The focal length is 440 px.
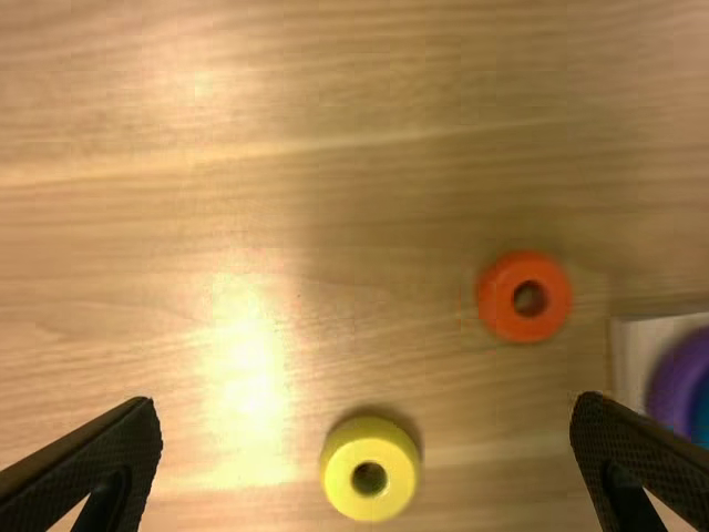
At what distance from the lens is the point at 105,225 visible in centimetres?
20.7

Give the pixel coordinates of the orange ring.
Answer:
(524, 297)

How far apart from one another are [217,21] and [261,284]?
124mm

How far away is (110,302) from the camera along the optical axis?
21.1 centimetres

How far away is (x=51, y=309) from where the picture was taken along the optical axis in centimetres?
21.1

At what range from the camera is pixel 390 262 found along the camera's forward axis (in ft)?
0.694

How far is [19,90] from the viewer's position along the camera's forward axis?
0.199m

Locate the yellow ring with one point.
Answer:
[370,470]

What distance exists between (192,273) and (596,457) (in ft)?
0.610

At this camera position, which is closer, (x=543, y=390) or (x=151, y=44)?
(x=151, y=44)

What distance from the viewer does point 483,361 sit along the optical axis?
218mm

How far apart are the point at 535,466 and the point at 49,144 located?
0.289m

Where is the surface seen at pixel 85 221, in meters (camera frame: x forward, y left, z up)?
(0.207, 0.131, 0.021)

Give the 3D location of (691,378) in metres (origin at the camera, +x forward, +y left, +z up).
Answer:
(0.182, -0.141, -0.049)

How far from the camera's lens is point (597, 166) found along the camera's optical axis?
0.685 ft

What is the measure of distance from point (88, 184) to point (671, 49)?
28.4cm

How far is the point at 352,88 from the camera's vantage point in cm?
20.2

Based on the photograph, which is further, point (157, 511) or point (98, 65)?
point (157, 511)
